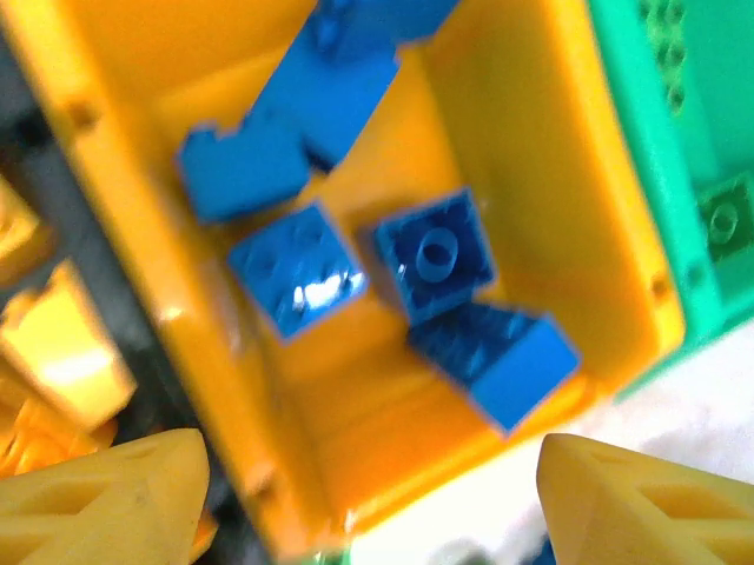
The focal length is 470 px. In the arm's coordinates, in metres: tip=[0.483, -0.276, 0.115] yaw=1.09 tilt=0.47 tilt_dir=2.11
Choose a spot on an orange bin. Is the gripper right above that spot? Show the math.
Orange bin: at (518, 153)
Spot straight below the gripper: (313, 360)
Offset right in the image ≈ 0.059 m
Offset up in the image ≈ 0.073 m
Image right, in the arm's axes = (cos(yaw), sin(yaw)) = (cos(1.09), sin(1.09)) = (0.462, 0.887)
Image up, in the arm's axes = (-sin(yaw), cos(yaw)) = (-0.887, 0.462)
Move = offset right * image right + offset up * image up = 0.059 * (0.462, 0.887) + 0.073 * (-0.887, 0.462) = (-0.037, 0.086) m
New position = tip + move = (0.483, -0.276) + (-0.037, 0.086) = (0.446, -0.190) m
Distance to move = sqrt((-0.037)^2 + 0.086^2) = 0.094 m
Lined up (within 0.02 m)? 0.094 >= 0.02, so no
